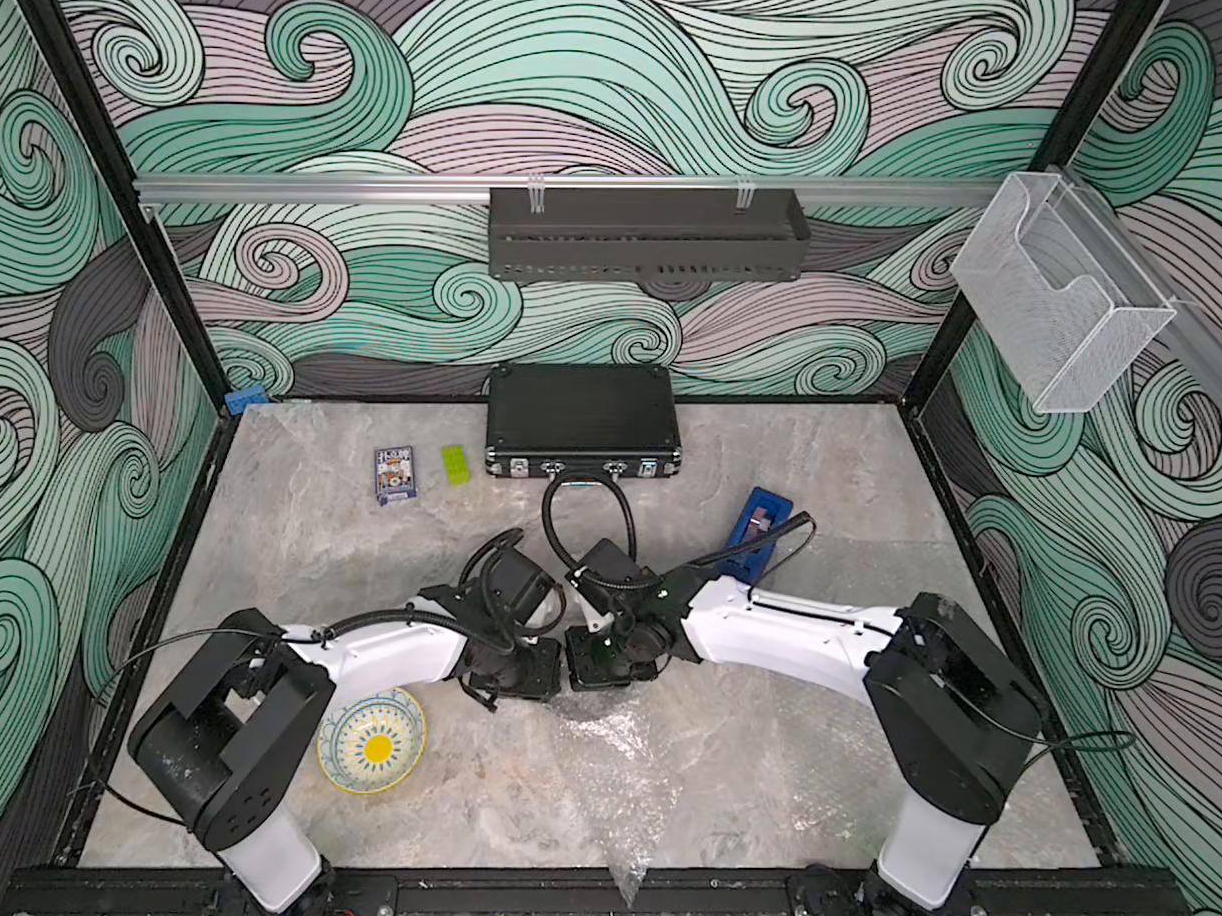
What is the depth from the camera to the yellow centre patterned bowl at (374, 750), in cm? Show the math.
Actual span ~ 12.1 cm
Edge pixels: (323, 774), (425, 726)
Span in the image = sqrt((425 - 323)**2 + (774 - 726)**2) = 113 px
Focal length ~ 730 px
Distance from the camera = focal length * actual span / span in the image = 730 * 12.1 / 113 = 78.2 cm
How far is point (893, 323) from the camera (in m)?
1.177
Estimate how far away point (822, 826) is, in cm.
80.2
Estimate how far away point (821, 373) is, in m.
1.247
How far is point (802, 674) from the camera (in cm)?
56.4
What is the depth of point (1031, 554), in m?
0.999
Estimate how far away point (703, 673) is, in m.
0.928
